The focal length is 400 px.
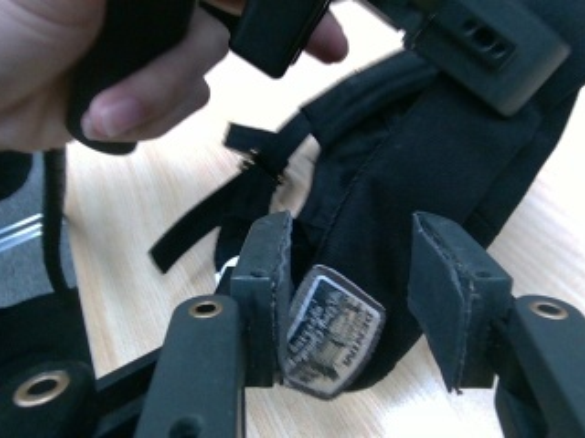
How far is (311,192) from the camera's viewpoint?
0.762 ft

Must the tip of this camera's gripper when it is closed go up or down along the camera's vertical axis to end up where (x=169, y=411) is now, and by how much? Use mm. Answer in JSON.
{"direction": "down", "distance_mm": 17}

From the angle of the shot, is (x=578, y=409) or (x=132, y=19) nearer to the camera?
(x=578, y=409)

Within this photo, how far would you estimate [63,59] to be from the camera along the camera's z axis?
116 mm

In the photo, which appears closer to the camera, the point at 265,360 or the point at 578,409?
the point at 578,409

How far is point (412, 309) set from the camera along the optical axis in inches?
3.85

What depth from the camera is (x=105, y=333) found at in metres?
0.196

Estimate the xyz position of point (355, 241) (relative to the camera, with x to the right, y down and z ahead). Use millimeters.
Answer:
(22, 8, 135)

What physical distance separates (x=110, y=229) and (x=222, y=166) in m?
0.078

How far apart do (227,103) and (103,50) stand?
203mm

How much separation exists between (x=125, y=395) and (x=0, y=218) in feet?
4.788

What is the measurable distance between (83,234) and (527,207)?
25.5cm

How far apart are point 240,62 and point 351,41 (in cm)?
10.3

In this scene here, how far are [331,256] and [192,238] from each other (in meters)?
0.110

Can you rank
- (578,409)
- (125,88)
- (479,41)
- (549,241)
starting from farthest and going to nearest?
(549,241), (125,88), (479,41), (578,409)

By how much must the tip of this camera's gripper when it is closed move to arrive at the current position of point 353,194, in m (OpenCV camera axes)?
(0.005, -0.015, 0.023)

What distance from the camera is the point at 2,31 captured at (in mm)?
104

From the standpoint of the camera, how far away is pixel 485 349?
0.073 m

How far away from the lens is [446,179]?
0.415 feet

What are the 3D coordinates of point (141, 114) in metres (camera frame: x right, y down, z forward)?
(-0.047, -0.033, 0.128)

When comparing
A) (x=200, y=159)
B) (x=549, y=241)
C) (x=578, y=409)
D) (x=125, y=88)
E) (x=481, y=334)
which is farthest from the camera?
(x=200, y=159)

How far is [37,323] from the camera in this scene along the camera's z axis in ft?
0.913

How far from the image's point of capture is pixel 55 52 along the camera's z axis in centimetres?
11.3

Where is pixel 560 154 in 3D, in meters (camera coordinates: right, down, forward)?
(0.162, -0.039, 0.229)

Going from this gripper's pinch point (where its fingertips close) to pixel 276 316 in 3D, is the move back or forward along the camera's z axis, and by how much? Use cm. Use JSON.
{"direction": "back", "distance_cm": 3.7}

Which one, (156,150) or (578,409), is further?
(156,150)

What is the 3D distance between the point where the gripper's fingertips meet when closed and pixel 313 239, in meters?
0.097
